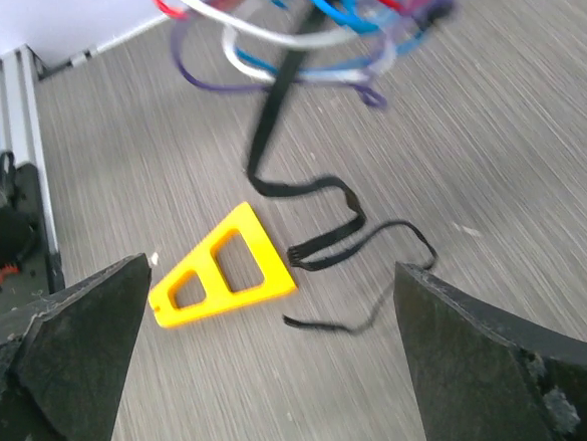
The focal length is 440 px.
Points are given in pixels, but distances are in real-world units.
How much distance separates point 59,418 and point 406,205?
0.35m

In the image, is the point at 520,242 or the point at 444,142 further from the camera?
the point at 444,142

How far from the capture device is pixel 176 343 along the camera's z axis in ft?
1.28

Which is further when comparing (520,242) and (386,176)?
(386,176)

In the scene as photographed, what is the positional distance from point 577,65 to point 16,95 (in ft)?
2.17

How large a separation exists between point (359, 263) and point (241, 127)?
0.20 meters

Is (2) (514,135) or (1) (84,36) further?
(1) (84,36)

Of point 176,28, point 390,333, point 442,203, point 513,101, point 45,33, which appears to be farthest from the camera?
point 45,33

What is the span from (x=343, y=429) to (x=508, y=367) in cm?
29.0

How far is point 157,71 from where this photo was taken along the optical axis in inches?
20.90

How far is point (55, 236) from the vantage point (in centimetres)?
46.4

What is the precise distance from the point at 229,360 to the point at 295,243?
0.12 metres

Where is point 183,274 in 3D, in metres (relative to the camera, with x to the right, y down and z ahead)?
(-0.103, 0.050, 0.399)

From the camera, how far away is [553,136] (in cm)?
39.5

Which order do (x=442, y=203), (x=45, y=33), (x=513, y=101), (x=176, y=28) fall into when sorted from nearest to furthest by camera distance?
(x=442, y=203)
(x=513, y=101)
(x=176, y=28)
(x=45, y=33)

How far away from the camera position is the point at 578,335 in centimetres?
33.0

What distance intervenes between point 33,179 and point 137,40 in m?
0.22

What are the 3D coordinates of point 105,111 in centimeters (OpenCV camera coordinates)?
(-23.1, -13.4, 52.2)

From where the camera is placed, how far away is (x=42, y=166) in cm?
50.9

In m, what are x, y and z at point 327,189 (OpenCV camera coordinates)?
(0.032, -0.030, 0.419)

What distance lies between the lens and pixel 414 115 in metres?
0.43

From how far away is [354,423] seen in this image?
336 millimetres

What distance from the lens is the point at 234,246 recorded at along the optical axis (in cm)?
41.4
